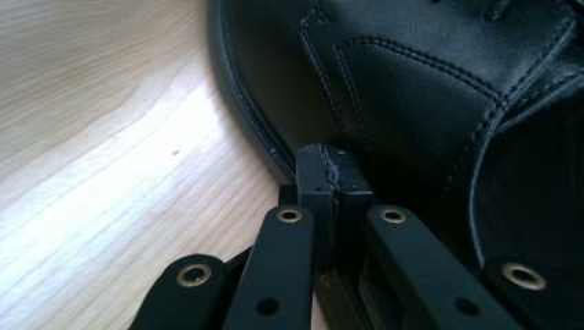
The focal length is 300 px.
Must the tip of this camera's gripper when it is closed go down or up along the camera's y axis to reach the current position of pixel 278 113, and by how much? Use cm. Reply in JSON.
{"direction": "up", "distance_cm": 2.8}

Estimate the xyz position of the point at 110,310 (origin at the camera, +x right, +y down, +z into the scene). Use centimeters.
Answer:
(-6.6, 5.3, 10.8)

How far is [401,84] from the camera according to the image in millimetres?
84

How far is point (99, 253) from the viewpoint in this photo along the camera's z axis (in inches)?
4.40

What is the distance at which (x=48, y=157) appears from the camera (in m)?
0.115

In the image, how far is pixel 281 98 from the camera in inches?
4.72

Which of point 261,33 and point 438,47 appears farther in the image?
point 261,33

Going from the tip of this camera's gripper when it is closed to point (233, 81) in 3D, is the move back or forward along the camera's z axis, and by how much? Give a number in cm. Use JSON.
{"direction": "forward", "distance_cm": 3.2}

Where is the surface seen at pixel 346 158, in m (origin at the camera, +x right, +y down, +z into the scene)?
(0.018, -0.002, 0.097)

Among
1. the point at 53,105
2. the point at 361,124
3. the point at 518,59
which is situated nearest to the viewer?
the point at 518,59

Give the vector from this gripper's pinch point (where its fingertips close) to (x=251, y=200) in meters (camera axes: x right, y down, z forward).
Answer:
(-0.029, 0.010, 0.028)

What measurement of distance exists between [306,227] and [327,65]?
0.178 ft

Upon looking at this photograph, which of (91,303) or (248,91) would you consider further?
(248,91)

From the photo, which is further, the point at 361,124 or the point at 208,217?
the point at 208,217

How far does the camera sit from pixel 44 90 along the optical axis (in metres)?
0.121

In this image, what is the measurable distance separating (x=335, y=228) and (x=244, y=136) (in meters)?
0.079

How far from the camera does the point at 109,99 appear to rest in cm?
13.0

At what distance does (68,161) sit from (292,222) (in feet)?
0.329

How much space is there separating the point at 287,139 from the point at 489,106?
2.92 inches

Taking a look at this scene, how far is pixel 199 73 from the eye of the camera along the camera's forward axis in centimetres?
15.0

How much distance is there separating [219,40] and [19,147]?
0.094m

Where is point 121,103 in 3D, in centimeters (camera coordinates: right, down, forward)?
(-7.5, -2.7, 13.1)

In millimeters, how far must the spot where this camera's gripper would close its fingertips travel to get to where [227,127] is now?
59

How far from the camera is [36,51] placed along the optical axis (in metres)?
0.125

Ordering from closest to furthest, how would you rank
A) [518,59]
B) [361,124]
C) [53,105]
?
[518,59] < [361,124] < [53,105]

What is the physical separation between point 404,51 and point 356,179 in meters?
0.038

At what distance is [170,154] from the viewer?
13.2cm
